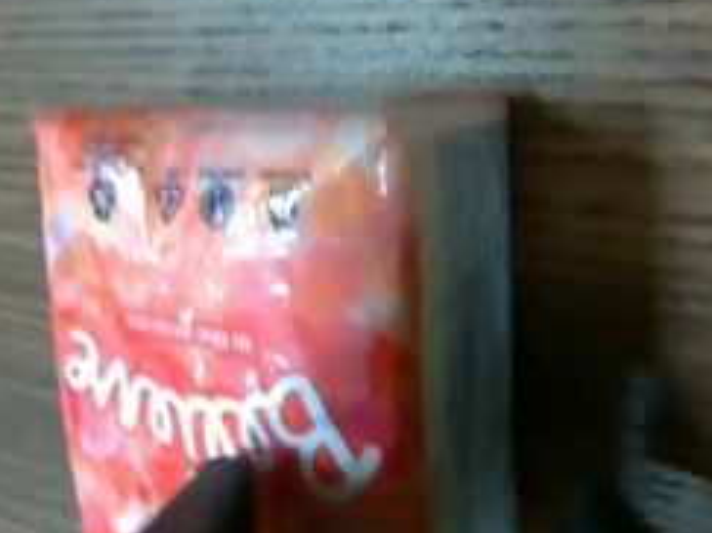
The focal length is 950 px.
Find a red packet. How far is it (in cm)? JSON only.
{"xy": [276, 241], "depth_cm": 8.7}
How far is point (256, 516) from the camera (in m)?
0.092
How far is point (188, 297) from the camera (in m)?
0.093
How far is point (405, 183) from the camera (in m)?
0.082
